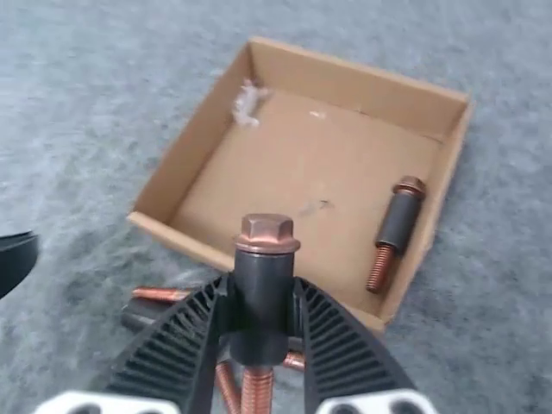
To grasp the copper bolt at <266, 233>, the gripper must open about 1.5 centimetres.
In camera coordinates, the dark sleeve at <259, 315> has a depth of 11.5 centimetres.
